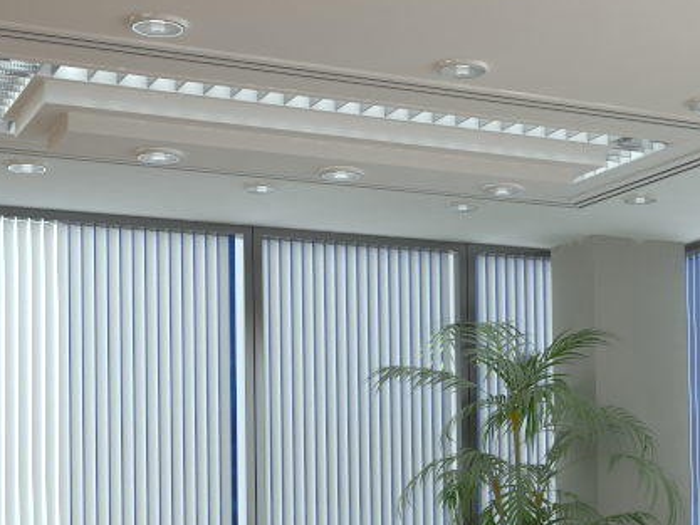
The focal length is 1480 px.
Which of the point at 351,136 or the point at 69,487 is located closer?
the point at 351,136

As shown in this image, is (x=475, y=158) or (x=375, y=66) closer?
(x=375, y=66)

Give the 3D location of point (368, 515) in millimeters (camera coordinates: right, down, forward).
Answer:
(121, 1777, 10356)

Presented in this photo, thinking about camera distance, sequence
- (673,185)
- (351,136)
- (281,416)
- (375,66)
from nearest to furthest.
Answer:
(375,66) → (351,136) → (673,185) → (281,416)

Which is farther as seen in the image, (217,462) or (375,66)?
(217,462)

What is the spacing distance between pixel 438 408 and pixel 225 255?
187cm

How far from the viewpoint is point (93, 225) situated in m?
9.93

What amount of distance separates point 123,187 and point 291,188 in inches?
38.5

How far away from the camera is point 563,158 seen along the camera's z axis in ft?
25.9

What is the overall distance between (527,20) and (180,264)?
15.2 feet

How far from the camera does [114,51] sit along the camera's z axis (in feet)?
21.2

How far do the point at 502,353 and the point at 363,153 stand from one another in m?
3.72

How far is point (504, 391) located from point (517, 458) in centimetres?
115

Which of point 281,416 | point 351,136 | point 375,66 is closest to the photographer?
point 375,66

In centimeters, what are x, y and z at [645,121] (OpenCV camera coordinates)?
(148, -71, 745)

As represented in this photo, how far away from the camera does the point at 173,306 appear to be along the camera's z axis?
10046 mm

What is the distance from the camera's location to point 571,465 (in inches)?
416

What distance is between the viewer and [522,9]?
5862 millimetres

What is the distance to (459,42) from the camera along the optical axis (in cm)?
629

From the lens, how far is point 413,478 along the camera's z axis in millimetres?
9669

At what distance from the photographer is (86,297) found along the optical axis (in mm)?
9839

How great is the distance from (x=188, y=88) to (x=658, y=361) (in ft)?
15.7

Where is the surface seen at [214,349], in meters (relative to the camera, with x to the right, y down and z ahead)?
(-0.90, 0.59, 10.11)
